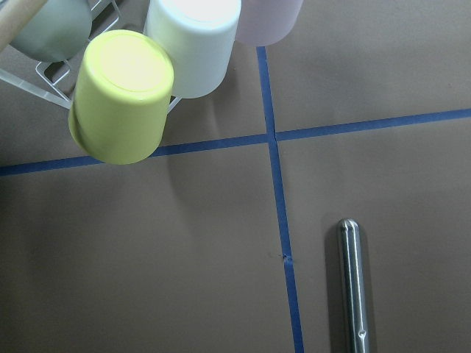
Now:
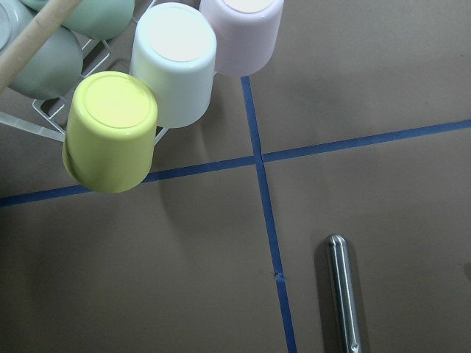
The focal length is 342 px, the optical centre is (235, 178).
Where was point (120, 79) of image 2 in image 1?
[135, 39]
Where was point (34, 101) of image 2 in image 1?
[38, 63]
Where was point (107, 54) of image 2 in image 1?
[117, 18]
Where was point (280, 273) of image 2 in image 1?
[289, 256]
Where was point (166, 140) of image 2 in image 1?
[176, 112]
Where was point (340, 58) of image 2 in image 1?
[362, 34]
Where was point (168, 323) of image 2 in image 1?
[172, 302]
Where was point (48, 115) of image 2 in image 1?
[51, 81]
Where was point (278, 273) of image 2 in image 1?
[286, 256]
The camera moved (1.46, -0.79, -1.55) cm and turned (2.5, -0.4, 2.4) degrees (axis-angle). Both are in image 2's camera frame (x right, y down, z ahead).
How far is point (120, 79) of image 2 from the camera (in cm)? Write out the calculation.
Match in image 1: (135, 39)
Lens distortion: small
With the camera's turn undone = (135, 39) rotated by (-2.5, 0.4, -2.4) degrees = (134, 61)
Parallax in y = 61 - 79 = -18 px
Pixels from centre = 61 - 178 = -117 px
Depth = (focal length * move down - pixels from centre * move ahead) / parallax = (342 * (-0.79) - (-117) * (-1.55)) / (-18) = (-270.18 - 181.35) / (-18) = -451.53 / (-18) = 25.1 cm
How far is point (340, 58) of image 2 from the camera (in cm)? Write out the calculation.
Match in image 1: (362, 34)
Lens distortion: small
With the camera's turn undone = (362, 34) rotated by (-2.5, 0.4, -2.4) degrees = (357, 46)
Parallax in x = 357 - 340 = 17 px
Pixels from centre = 357 - 235 = 122 px
Depth = (focal length * move right - pixels from centre * move ahead) / parallax = (342 * 1.46 - 122 * (-1.55)) / 17 = (499.32 - (-189.1)) / 17 = 688.42 / 17 = 40.5 cm
